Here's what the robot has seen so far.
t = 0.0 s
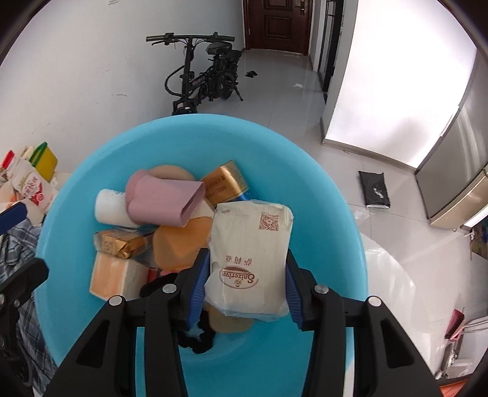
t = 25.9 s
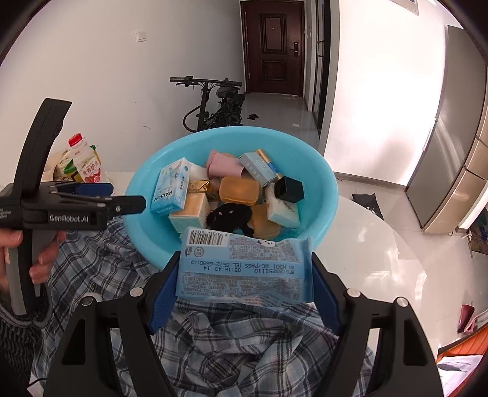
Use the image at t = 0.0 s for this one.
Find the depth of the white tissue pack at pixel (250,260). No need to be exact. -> About 4 inches.
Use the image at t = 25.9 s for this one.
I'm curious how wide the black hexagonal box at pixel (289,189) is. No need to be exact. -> About 2 inches.
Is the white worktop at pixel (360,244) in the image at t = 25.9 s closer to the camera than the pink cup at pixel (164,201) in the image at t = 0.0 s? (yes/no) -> No.
